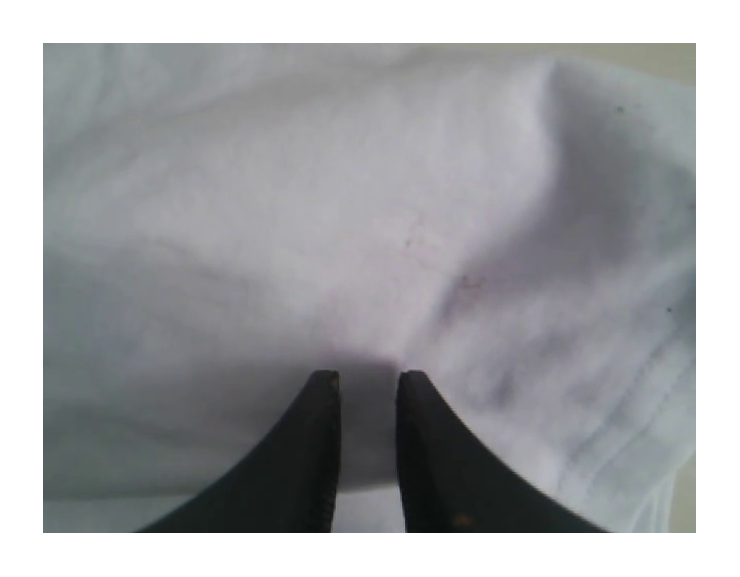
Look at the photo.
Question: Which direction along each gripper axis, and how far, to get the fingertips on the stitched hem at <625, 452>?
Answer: Right by 6.5 centimetres; down by 1.8 centimetres; forward by 0.6 centimetres

